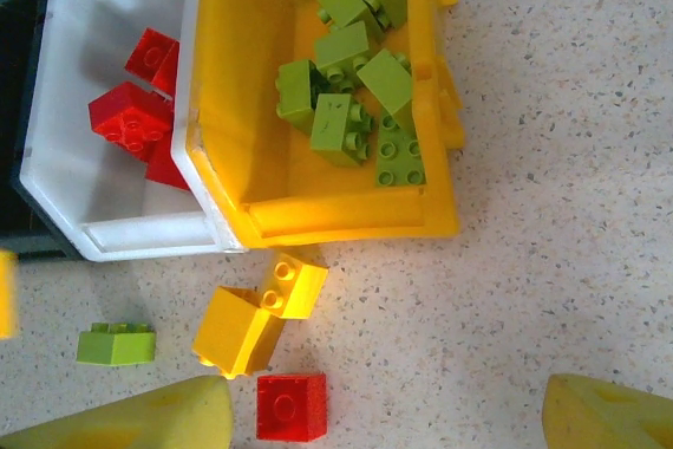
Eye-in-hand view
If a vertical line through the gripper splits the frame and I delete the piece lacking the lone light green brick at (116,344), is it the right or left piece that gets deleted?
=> right
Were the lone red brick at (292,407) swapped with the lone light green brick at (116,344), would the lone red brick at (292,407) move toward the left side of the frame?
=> yes
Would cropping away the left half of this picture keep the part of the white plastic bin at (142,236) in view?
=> no
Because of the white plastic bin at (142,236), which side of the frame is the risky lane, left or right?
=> left
